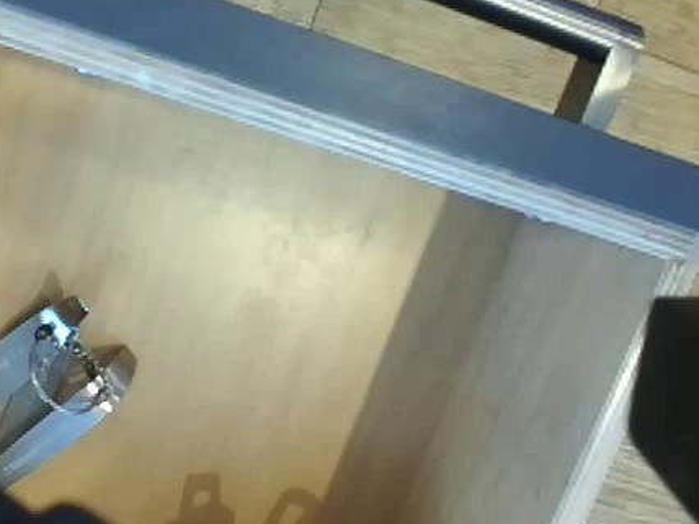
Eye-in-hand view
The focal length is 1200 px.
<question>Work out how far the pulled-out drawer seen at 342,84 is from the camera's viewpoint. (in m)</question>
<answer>approx. 0.332 m</answer>
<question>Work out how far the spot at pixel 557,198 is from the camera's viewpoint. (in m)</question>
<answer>approx. 0.389 m</answer>
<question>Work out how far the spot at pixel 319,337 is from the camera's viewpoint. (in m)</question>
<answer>approx. 0.478 m</answer>
